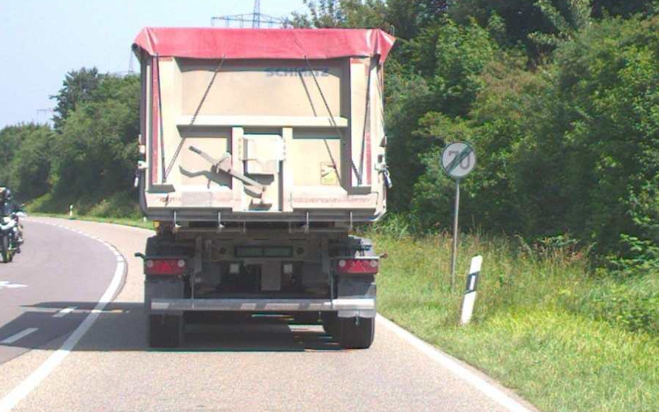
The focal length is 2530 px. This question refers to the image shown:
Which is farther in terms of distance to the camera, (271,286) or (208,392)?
(271,286)

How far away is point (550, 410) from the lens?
19.6 m

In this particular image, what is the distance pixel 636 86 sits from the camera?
154 feet

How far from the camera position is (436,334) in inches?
1216

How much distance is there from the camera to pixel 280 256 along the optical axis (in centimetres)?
2625

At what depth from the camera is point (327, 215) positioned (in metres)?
25.3

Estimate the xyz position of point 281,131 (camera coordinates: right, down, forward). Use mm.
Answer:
(-491, -743, 25586)

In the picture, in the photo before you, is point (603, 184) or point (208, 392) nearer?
point (208, 392)

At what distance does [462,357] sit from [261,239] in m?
2.45

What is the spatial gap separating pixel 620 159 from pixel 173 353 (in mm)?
21758

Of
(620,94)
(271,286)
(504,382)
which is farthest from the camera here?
(620,94)

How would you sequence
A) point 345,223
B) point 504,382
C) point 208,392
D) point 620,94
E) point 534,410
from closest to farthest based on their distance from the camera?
1. point 534,410
2. point 208,392
3. point 504,382
4. point 345,223
5. point 620,94

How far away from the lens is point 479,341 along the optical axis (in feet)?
92.9

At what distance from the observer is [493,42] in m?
79.6

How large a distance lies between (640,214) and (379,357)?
17.2m

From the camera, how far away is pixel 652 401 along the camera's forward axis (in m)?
19.1

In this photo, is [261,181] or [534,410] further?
[261,181]

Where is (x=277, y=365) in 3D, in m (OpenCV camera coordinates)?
(-0.52, 1.57, 25.11)

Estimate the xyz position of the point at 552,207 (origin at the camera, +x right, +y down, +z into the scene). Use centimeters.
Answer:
(519, 5, 5887)

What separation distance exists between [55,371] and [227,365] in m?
2.02

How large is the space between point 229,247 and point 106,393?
5525 millimetres

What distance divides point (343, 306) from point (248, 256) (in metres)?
1.27

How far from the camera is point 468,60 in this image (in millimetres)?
78756
